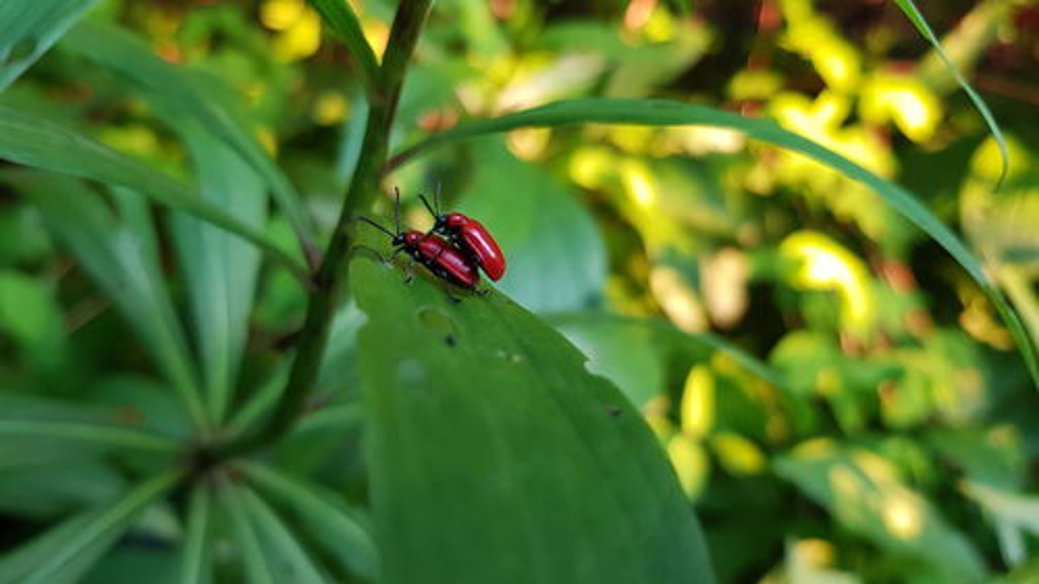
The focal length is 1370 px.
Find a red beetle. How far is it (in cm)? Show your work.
Location: (433, 254)
Endpoints: (360, 217), (478, 281)
Apparent size = sqrt((478 - 360)**2 + (281 - 217)**2) = 134 px
Physical size ~ 1.1 cm
Distance = focal length * physical size / apparent size = 1370 * 1.1 / 134 = 11.2 cm
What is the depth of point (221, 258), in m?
0.16
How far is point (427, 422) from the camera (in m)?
0.08
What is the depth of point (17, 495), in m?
0.16
